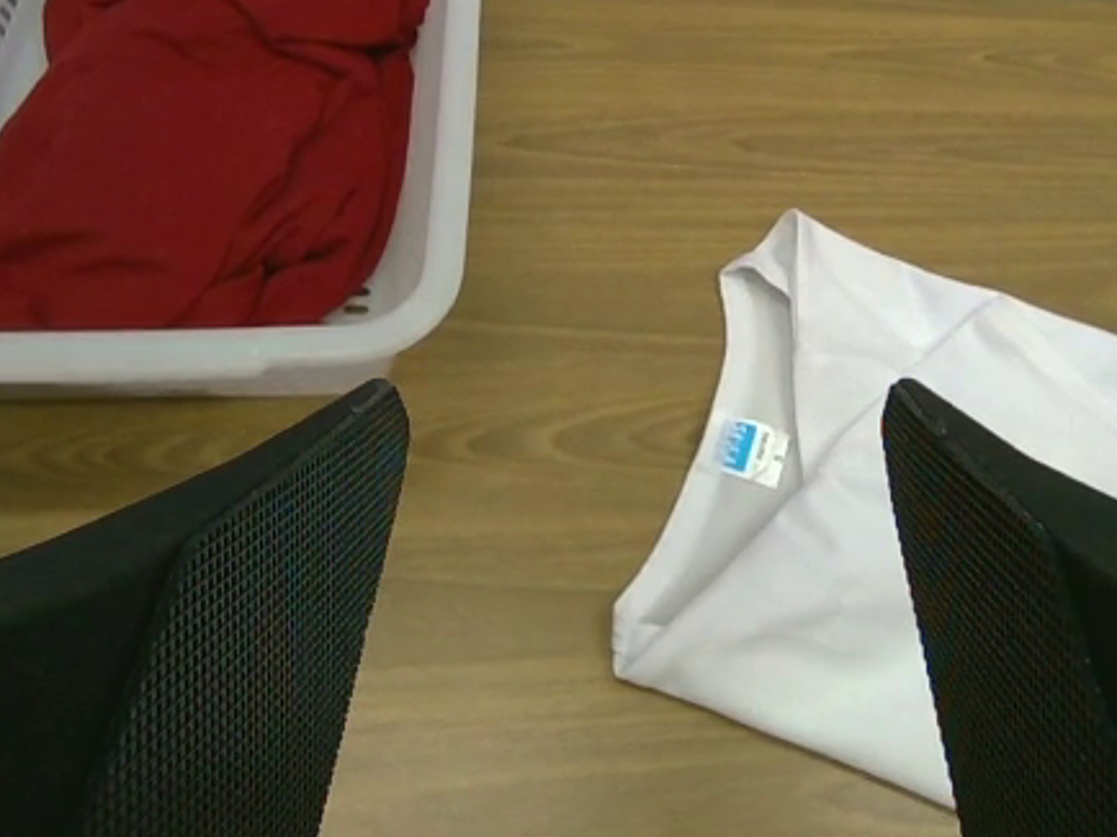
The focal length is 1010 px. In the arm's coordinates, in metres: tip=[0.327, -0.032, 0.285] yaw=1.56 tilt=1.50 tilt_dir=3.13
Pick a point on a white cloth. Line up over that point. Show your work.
White cloth: at (768, 614)
Spot straight below the gripper: (568, 758)
Gap right in the picture ≈ 0.072 m
Gap up in the picture ≈ 0.050 m
Picture right, in the arm's axes = (cos(yaw), sin(yaw)) = (cos(1.56), sin(1.56)) = (0.011, 1.000)
Picture up, in the arm's axes = (-sin(yaw), cos(yaw)) = (-1.000, 0.011)
Move = gap right × picture right + gap up × picture up = 0.072 × (0.011, 1.000) + 0.050 × (-1.000, 0.011) = (-0.049, 0.073) m
New position = tip + move = (0.327, -0.032) + (-0.049, 0.073) = (0.278, 0.041) m
Distance to move = √((-0.049)² + 0.073²) = 0.088 m
Lined up before the move (within 0.02 m)? 0.088 ≥ 0.02, so no
